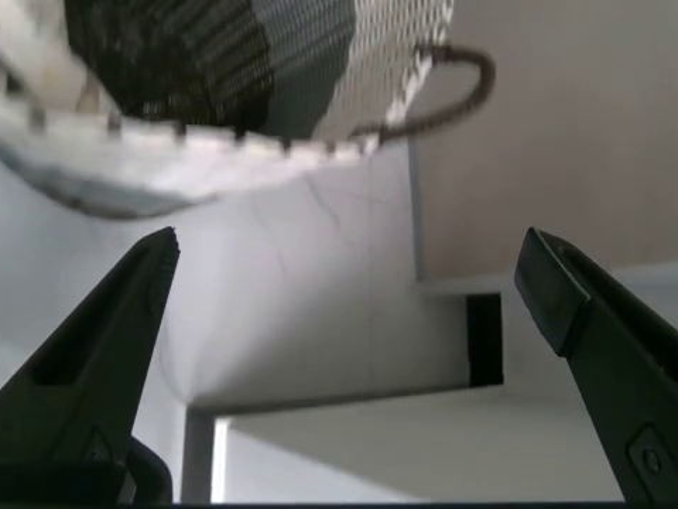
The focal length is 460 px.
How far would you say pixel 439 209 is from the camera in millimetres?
1087

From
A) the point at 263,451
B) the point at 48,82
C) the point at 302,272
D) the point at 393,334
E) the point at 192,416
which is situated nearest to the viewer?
the point at 48,82

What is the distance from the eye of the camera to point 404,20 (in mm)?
491

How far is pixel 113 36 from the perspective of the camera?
25.59 inches

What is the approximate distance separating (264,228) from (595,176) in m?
0.629

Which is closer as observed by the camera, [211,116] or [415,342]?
[211,116]

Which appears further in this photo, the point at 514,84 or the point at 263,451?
the point at 514,84

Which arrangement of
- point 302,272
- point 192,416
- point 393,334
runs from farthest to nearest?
point 393,334 → point 302,272 → point 192,416

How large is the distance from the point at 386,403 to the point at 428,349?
315 millimetres

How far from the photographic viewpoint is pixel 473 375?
1216 mm

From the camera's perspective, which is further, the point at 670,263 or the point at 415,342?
the point at 415,342

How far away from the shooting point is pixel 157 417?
2.179 feet

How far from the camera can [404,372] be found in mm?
1058

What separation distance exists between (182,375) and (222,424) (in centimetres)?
11.9

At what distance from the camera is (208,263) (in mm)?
735

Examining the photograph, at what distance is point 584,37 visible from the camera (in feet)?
2.974

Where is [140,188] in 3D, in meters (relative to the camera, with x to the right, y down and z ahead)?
(-0.160, -0.053, 0.361)

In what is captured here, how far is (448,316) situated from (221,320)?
25.50 inches

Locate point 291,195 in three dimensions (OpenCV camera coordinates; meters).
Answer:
(-0.091, -0.111, 0.861)

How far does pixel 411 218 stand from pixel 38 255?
0.786 m

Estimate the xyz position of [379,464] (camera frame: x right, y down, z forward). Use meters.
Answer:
(0.042, 0.223, 0.489)

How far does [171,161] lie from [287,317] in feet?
1.936

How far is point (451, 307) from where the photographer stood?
3.932 ft
